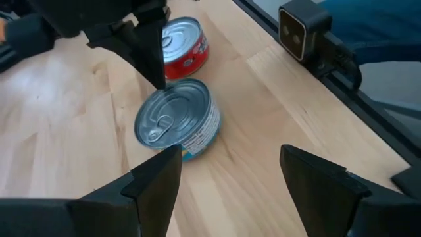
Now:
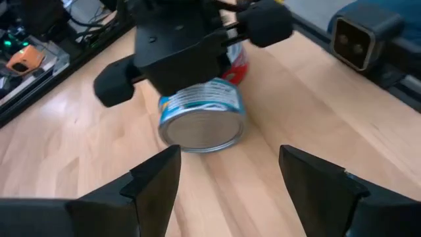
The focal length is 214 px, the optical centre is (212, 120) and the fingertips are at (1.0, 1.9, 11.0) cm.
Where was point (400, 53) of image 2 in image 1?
[328, 46]
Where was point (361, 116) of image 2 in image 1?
[295, 100]
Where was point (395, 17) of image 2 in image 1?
[324, 12]
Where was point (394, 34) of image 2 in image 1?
[326, 29]
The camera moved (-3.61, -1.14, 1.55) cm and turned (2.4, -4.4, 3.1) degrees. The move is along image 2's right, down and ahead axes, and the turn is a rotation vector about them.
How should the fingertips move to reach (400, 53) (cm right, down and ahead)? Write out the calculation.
Same point in image 1: (328, 46)
Lens distortion: small
Corrected for the turn = (328, 46) rotated by (-2.4, 4.4, -3.1) degrees = (344, 46)
Parallax in x = 344 − 400 = -56 px
Pixels from centre = 344 − 212 = 132 px
Depth = (focal length × move right − pixels from centre × move ahead) ÷ parallax = (214 × (-3.61) − 132 × 1.55) ÷ (-56) = (-772.54 − 204.6) ÷ (-56) = -977.14 ÷ (-56) = 17.4 cm
Right of the camera ≈ 15.6 cm
Down from the camera ≈ -5.6 cm
Offset = (right, down, depth) − fingertips = (15.6, -5.6, 17.4) − (1.0, 1.9, 11.0) = (14.6, -7.5, 6.4) cm
Between the fingers? no
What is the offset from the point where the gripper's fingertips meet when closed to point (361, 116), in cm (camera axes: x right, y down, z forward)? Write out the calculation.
Same point in image 1: (295, 100)
Lens distortion: small
Corrected for the turn = (295, 100) rotated by (-2.4, 4.4, -3.1) degrees = (313, 103)
Parallax in x = 313 − 361 = -48 px
Pixels from centre = 313 − 212 = 101 px
Depth = (focal length × move right − pixels from centre × move ahead) ÷ parallax = (214 × (-3.61) − 101 × 1.55) ÷ (-48) = (-772.54 − 156.55) ÷ (-48) = -929.09 ÷ (-48) = 19.4 cm
Right of the camera ≈ 13.7 cm
Down from the camera ≈ -0.4 cm
Offset = (right, down, depth) − fingertips = (13.7, -0.4, 19.4) − (1.0, 1.9, 11.0) = (12.7, -2.3, 8.4) cm
Between the fingers? no
